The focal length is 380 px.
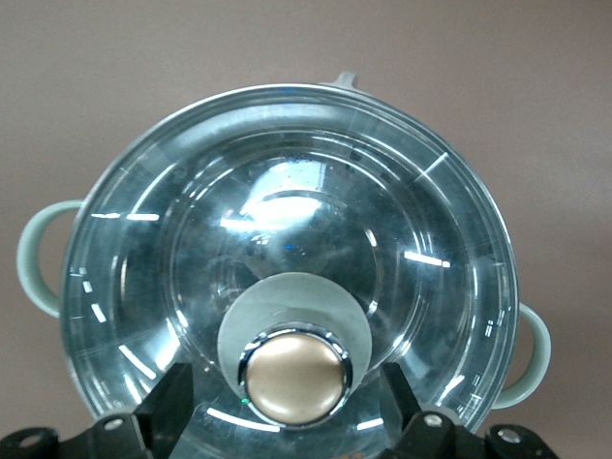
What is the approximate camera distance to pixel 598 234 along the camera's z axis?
1.097ft

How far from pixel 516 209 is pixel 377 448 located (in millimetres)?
241

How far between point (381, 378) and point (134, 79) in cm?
29.9

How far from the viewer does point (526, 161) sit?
0.325 m

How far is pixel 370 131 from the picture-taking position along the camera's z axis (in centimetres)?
18.9

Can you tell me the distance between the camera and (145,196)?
0.200 m

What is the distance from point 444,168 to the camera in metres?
0.187

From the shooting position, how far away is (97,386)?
202 millimetres

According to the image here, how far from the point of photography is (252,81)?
31.2 centimetres

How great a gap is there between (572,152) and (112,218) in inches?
14.32

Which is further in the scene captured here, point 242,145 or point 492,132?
point 492,132

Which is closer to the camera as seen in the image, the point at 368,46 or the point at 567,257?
the point at 368,46

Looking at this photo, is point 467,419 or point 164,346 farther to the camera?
point 164,346

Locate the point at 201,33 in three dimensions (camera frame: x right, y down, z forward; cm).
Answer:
(-8.5, -16.0, 30.7)

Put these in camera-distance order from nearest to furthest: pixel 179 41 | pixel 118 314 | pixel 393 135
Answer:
pixel 393 135 → pixel 118 314 → pixel 179 41

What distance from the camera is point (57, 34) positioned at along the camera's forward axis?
0.304 meters

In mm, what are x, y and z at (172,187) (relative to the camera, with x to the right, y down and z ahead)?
(-72, -23, 204)

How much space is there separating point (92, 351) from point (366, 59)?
287 mm

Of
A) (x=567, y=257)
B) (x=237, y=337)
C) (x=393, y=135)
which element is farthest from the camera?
(x=567, y=257)

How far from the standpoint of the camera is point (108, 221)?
196mm

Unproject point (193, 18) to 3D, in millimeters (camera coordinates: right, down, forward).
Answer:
(-92, -171, 305)

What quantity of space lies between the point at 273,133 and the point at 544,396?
1.189 ft

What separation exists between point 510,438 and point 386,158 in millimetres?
137
